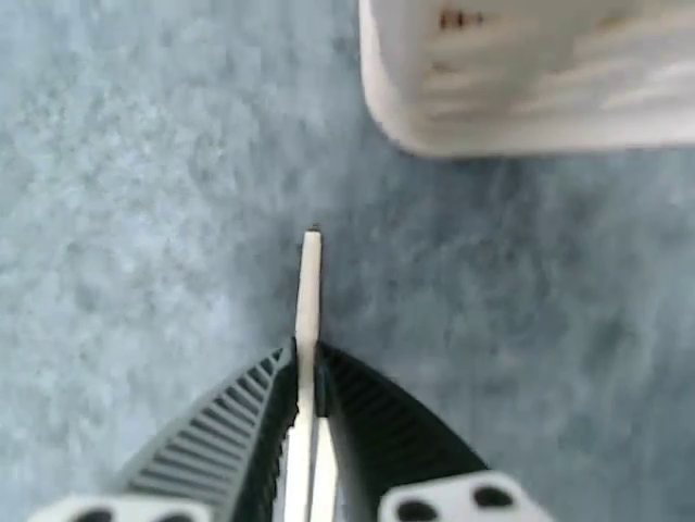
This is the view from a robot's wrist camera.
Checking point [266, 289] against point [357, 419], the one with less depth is point [357, 419].
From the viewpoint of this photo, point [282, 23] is 11 cm away.
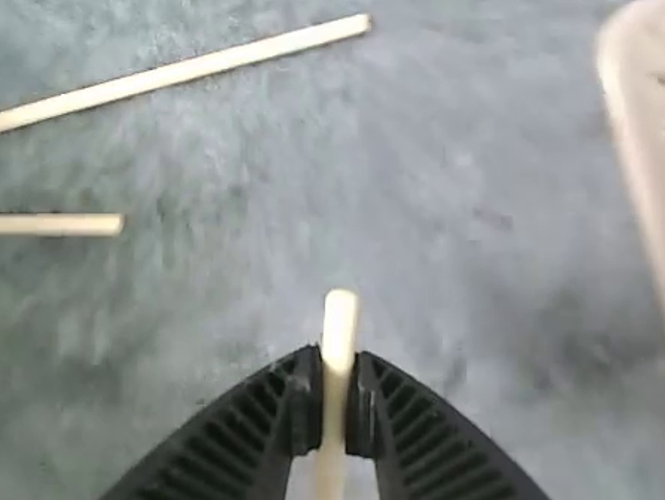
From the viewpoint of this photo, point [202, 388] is 23 cm away.
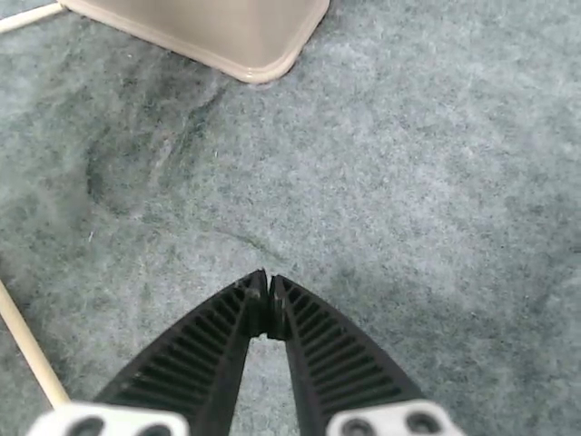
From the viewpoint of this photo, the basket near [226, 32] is 18 cm away.
